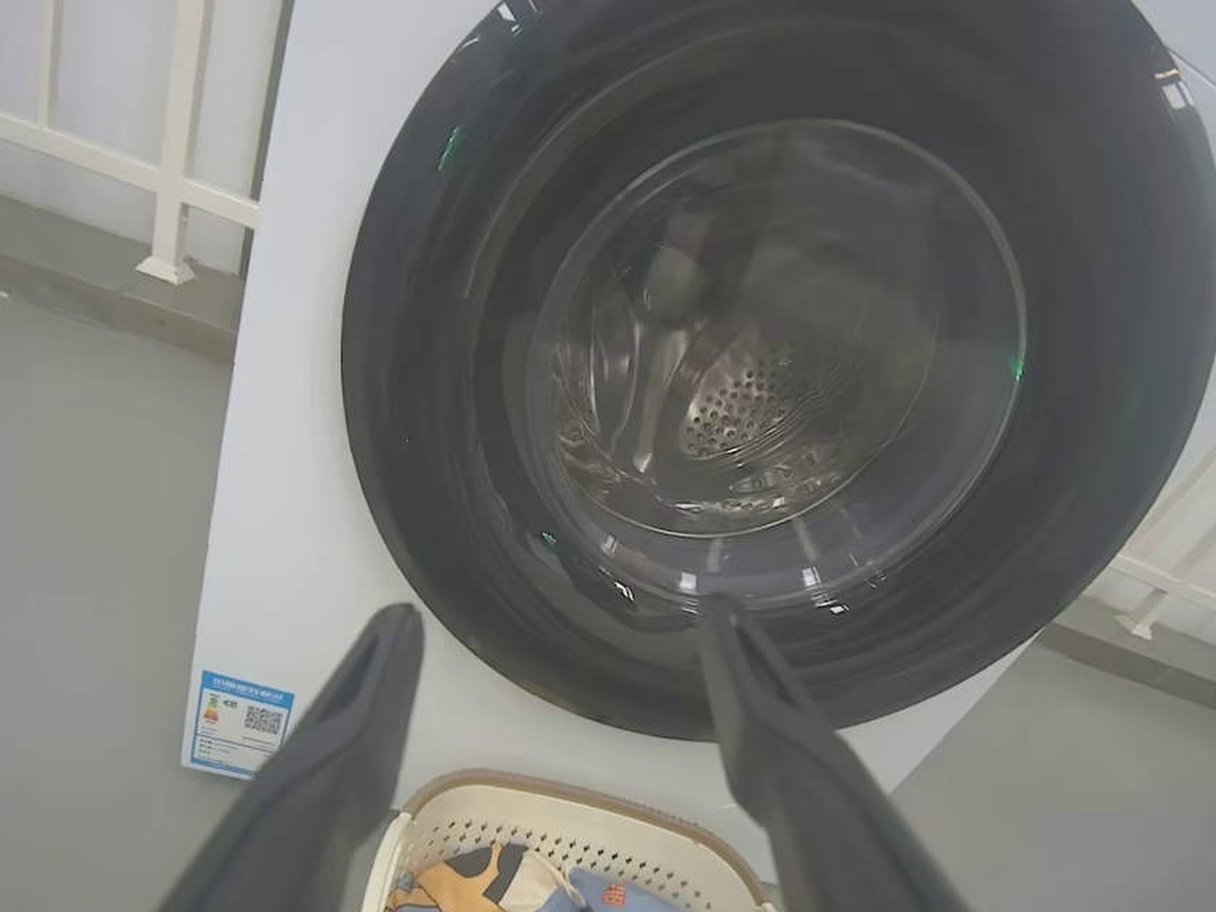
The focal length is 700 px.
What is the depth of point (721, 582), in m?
0.484
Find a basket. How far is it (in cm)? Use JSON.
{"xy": [581, 836], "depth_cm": 53.1}
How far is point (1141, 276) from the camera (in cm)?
33.8
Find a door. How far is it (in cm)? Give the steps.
Pixel: (1119, 285)
Edge pixels: (340, 370), (1209, 370)
Size in the image = 1209 − 340 = 869 px
True size ≈ 45.0 cm
Distance from the camera = focal length × true size ÷ size in the image = 700 × 45.0 ÷ 869 = 36.2 cm
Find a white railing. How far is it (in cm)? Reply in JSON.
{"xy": [170, 142], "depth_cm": 94.5}
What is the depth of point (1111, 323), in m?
0.355
